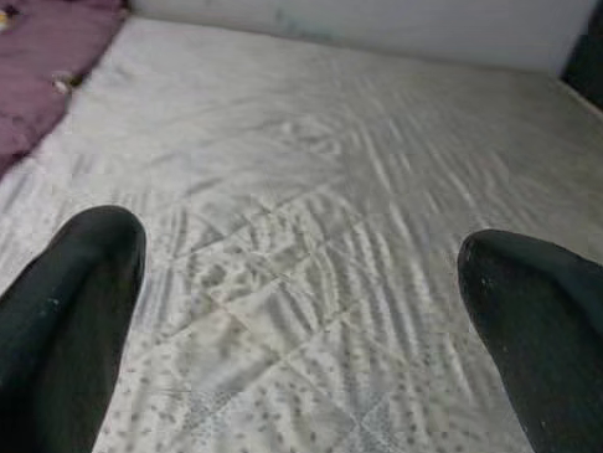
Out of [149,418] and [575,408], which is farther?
[149,418]

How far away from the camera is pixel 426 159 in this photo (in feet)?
3.085

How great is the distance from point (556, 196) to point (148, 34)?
95.3 cm

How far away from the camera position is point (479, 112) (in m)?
1.177

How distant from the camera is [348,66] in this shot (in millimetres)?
1250

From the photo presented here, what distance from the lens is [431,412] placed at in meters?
0.516

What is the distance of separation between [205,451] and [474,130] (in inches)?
34.87

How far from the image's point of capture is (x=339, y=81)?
1.164m

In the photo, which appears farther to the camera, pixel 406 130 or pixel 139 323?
pixel 406 130

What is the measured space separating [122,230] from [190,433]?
1.336ft

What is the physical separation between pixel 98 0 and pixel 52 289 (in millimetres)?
1269

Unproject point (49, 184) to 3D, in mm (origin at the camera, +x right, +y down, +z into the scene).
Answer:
(-349, -58, 674)

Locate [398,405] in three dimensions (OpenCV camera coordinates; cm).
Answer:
(9.6, 17.8, 51.4)

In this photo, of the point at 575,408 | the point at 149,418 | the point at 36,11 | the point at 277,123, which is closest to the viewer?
the point at 575,408

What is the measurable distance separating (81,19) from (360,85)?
644 millimetres

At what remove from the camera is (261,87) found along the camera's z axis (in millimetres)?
1050

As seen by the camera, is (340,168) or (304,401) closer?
(304,401)

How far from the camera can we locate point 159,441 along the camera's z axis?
1.429 feet

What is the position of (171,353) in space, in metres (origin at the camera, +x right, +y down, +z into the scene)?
(-0.132, 0.128, 0.507)

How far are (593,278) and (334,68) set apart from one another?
120.7 cm

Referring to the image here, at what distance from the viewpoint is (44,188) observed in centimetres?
66.4

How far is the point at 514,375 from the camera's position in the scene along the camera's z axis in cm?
8.9

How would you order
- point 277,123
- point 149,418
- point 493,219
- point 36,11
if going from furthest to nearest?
point 36,11 > point 277,123 > point 493,219 > point 149,418
